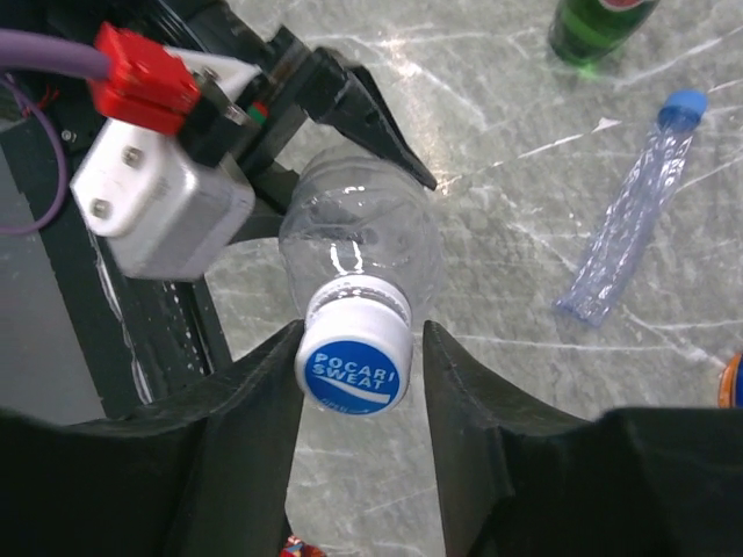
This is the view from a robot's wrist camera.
Whether the green bottle is to the gripper's right. Answer in JSON.
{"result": true}
Which direction and how far sideways to align the fingertips with the blue cap located at column 682, row 110? (in cm) Round it. Answer in JSON. Count right as positive.
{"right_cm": 26}
Given the gripper's current pointing direction, how far ahead of the fingertips is the blue cap located at column 682, row 110? (in cm) Round it. Answer in JSON.
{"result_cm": 28}
